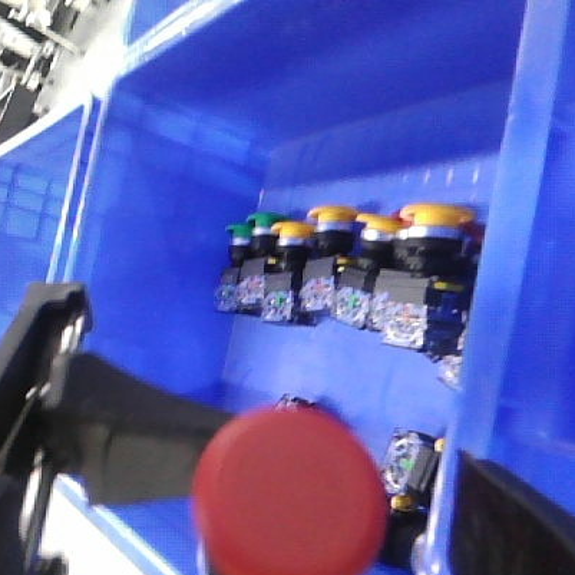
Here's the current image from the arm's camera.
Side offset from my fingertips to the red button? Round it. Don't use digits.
one centimetre to the right

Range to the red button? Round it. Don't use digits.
twelve centimetres

